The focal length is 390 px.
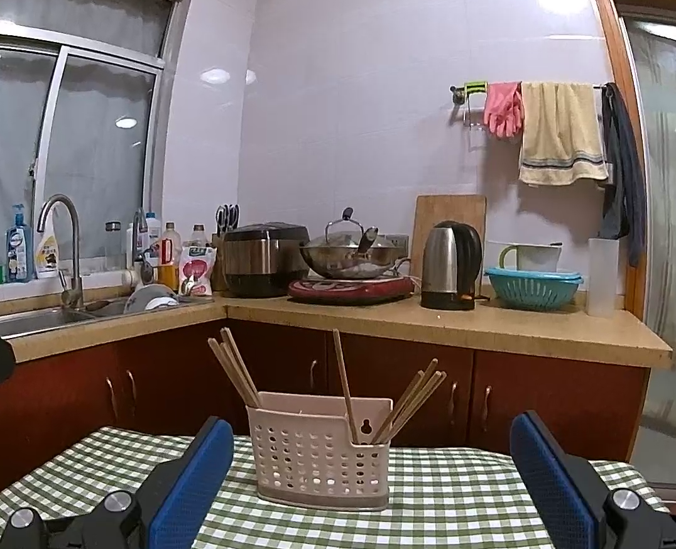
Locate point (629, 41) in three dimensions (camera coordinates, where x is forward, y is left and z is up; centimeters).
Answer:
(105.6, -118.7, 105.4)

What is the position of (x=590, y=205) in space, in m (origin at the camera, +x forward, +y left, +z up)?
(1.045, -0.810, 0.248)

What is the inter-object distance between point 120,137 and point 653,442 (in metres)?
2.680

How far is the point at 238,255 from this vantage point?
1223 millimetres

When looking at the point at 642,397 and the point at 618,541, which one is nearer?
the point at 618,541

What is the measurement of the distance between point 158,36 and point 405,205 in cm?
156.1

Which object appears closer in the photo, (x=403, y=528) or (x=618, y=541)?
(x=618, y=541)

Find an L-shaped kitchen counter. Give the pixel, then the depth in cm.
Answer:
[431,321], 82.1 cm

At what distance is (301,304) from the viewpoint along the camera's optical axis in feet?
3.502

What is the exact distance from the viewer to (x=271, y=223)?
4.303ft

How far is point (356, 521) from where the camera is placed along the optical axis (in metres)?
0.422

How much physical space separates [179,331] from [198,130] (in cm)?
110.1

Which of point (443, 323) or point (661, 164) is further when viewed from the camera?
point (661, 164)

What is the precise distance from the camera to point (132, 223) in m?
1.417

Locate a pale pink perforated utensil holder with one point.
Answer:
[319, 450]

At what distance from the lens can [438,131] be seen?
1.324 m

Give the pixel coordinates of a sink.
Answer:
(29, 321)

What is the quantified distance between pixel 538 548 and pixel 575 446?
0.387 m

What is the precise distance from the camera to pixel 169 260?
1.348m

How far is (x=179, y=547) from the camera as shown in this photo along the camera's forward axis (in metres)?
0.071
